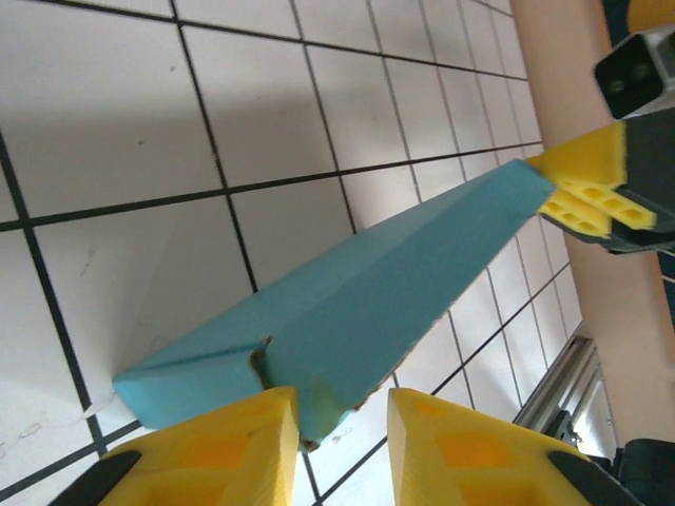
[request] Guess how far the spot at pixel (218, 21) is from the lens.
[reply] 257 mm.
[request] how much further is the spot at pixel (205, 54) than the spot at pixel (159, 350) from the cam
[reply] 45 mm.
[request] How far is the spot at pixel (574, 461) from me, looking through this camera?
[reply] 61 mm.
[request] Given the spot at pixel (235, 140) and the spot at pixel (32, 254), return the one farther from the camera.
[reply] The spot at pixel (235, 140).
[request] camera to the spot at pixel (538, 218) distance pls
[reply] 604 mm.
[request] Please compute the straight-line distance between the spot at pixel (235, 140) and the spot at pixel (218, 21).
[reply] 76 mm.
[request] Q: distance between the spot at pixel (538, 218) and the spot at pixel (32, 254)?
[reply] 605 mm.
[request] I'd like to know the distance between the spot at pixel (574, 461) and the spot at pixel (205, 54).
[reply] 264 mm.
